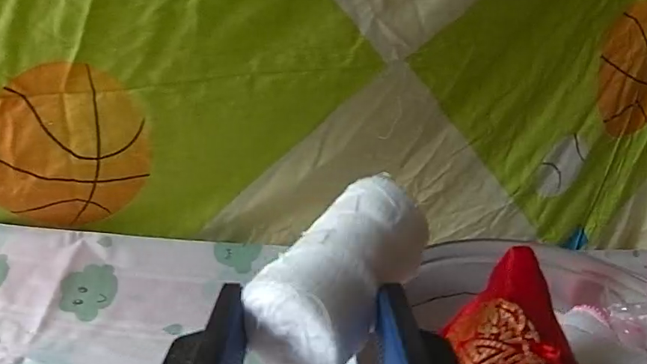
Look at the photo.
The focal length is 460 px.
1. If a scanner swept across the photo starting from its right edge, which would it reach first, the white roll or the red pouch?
The red pouch.
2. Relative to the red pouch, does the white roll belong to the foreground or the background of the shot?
The foreground.
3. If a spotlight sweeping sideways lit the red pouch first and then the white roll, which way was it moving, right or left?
Left.
